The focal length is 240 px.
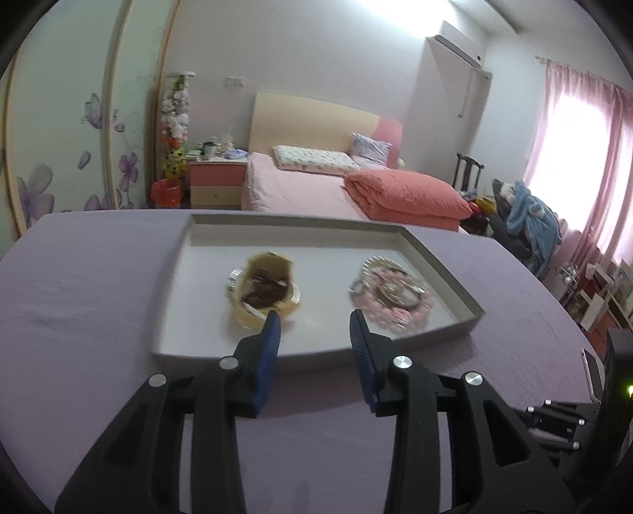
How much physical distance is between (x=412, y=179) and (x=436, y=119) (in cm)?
167.2

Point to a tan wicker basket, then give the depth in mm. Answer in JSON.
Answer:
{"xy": [263, 291], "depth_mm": 225}

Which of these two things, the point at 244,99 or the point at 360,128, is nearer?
the point at 244,99

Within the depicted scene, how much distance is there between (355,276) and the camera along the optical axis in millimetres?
298

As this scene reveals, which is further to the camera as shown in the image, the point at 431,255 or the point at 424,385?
the point at 431,255

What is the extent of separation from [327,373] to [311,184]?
146.7 cm

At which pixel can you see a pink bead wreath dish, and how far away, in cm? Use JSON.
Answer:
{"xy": [392, 297], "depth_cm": 26.8}

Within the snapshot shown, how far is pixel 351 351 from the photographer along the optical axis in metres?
0.169

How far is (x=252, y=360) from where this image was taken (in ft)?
0.257

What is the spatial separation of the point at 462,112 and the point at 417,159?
3.167 feet

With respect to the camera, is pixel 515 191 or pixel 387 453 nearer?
pixel 387 453

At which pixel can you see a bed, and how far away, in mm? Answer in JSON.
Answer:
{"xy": [317, 186], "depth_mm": 1525}

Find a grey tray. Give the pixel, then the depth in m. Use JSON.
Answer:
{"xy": [436, 265], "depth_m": 0.311}

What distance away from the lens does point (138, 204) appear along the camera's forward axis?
1.507 meters

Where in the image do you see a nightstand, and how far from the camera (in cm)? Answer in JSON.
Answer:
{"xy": [216, 180], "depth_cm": 171.6}

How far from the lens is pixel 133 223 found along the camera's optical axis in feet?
0.978

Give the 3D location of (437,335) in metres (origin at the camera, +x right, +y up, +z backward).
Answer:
(0.118, -0.075, -0.205)

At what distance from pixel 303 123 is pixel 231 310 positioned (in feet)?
6.815

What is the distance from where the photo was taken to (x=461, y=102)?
2.119m

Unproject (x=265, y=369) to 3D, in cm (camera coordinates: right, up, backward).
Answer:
(-1.8, -3.9, -7.8)

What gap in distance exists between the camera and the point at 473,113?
2217 mm

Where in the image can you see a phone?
(594,372)

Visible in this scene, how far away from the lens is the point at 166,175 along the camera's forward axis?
1.669m
